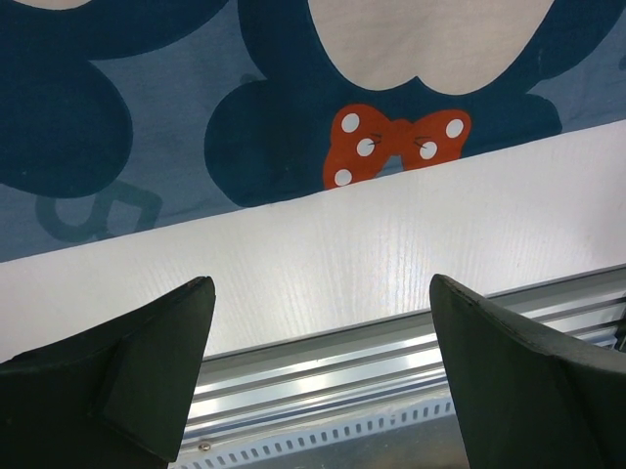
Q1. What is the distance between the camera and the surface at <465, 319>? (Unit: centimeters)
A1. 11.2 cm

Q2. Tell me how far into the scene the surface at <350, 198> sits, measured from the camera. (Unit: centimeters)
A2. 21.6 cm

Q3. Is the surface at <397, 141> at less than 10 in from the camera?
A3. yes

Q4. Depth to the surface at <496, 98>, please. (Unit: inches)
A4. 7.6 in

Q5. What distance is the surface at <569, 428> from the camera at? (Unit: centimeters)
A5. 6.5 cm

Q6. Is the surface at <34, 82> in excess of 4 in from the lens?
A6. yes

